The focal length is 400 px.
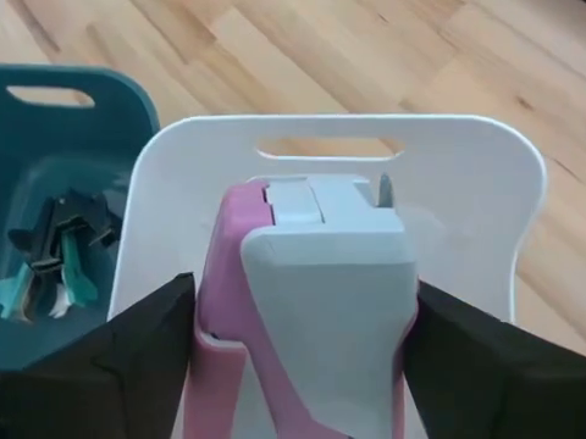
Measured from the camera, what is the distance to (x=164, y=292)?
0.290ft

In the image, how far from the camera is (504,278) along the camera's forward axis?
13.3 centimetres

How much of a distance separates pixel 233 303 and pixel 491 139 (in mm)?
94

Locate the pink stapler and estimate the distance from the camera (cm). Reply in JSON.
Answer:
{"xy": [314, 304], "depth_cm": 7.8}

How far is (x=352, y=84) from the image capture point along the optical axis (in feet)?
0.751

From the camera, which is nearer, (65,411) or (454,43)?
(65,411)

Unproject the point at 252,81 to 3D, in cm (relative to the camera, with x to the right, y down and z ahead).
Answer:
(-2.5, -8.4, 23.8)

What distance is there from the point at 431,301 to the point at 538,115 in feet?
0.571

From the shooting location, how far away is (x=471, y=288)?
14.4 centimetres

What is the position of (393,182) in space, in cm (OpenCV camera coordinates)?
(3.4, -1.3, 13.8)

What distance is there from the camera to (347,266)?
0.248 ft

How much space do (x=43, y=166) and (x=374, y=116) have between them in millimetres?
209

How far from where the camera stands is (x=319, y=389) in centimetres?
8.4

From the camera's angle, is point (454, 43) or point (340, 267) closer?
point (340, 267)

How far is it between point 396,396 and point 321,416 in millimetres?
17

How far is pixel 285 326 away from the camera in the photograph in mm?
79

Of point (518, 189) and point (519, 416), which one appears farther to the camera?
point (518, 189)

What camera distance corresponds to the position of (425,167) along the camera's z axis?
0.436 feet

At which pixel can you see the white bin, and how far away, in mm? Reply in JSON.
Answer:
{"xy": [503, 220], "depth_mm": 130}
